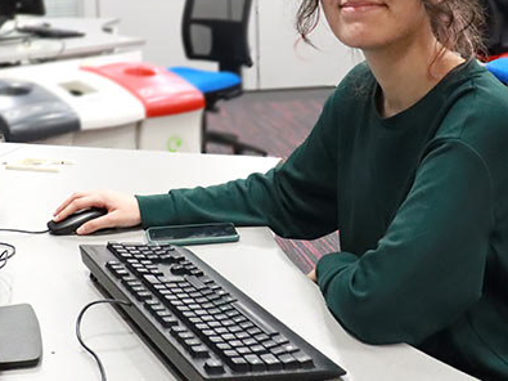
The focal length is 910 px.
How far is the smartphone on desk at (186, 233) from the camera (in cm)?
153.7
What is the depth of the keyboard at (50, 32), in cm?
440.2
